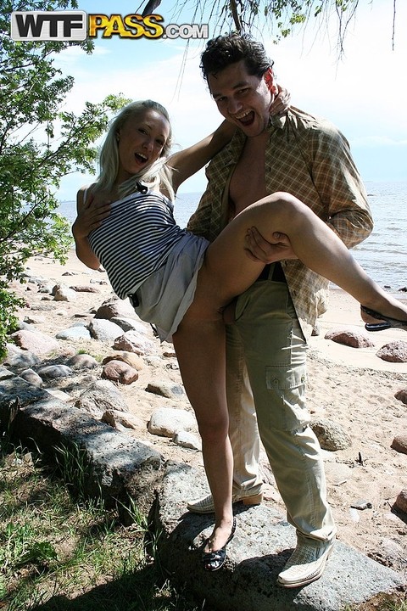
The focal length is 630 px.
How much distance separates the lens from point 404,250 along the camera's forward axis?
18203 mm

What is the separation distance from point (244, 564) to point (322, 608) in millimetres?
381

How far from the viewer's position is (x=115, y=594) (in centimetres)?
266

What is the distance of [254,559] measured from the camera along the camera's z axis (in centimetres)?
267

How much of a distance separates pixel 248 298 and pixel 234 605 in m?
1.28

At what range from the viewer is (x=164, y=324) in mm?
2641

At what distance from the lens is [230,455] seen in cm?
277

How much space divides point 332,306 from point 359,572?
9607mm

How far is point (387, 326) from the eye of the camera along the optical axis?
7.93 ft

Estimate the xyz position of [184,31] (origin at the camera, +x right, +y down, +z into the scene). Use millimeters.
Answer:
(-130, -1862, 4258)

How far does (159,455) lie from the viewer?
3385 millimetres

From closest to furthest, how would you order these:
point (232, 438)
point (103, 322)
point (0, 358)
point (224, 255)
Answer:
point (224, 255) → point (232, 438) → point (0, 358) → point (103, 322)

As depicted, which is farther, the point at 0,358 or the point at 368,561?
the point at 0,358

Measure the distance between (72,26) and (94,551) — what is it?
354 centimetres

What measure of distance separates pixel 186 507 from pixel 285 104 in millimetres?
1926

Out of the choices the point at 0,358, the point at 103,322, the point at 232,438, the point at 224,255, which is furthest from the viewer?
the point at 103,322

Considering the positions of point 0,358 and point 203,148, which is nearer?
point 203,148

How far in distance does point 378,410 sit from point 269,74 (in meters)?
3.82

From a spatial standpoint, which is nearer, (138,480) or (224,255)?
(224,255)

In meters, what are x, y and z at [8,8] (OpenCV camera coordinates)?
(-1.29, -1.98, 4.16)

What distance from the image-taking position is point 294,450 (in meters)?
2.46

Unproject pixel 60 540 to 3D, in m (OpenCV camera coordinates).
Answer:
(-0.68, 1.12, 2.98)

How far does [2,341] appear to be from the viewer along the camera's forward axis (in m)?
4.24
